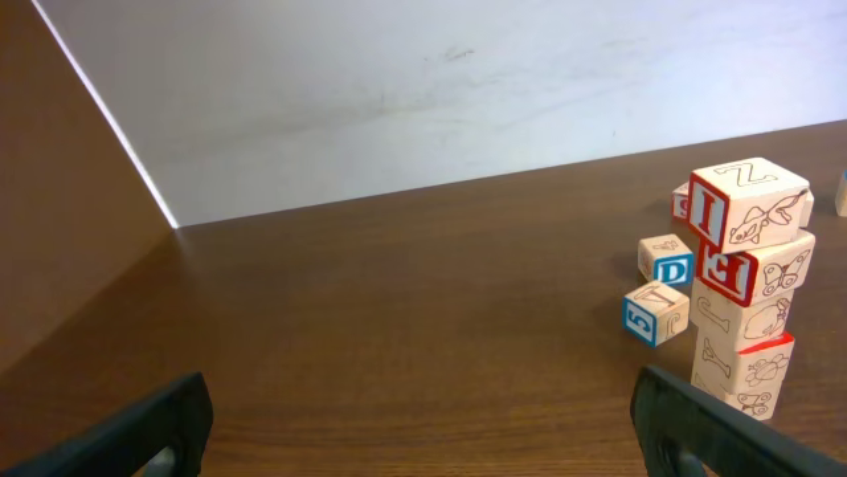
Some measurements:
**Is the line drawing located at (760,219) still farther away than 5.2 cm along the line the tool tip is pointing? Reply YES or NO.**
YES

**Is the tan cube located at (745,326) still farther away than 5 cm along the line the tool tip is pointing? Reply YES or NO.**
YES

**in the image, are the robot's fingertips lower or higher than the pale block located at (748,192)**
lower

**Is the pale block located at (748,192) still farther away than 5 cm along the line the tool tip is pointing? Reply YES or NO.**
YES

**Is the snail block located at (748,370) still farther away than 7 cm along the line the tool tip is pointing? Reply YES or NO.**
YES

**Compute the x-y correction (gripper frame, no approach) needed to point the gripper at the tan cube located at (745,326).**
right: 6.0 in and down: 2.1 in

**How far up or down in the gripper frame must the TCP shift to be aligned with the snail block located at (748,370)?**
down: 3.3 in

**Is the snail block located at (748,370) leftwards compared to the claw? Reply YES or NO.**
NO

